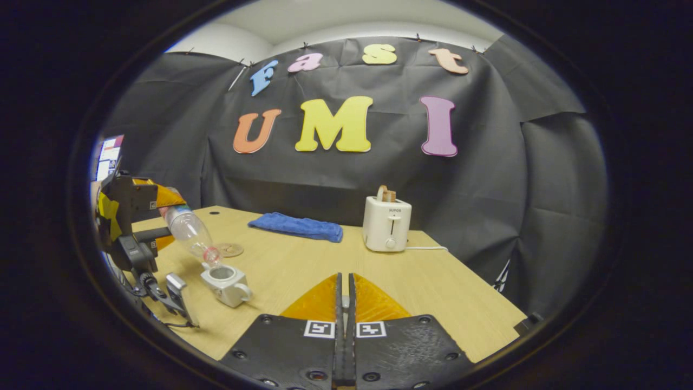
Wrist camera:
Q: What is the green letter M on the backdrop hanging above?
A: The letter M is yellow, not green, and it hangs above the table.
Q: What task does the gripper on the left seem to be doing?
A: It seems to be pouring from a clear plastic bottle into a white cup.
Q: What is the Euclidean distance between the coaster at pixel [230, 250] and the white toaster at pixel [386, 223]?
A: 443 mm
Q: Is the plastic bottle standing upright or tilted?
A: The bottle is tilted, with its neck pointing down.
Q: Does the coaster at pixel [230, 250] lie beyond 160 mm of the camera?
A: Yes
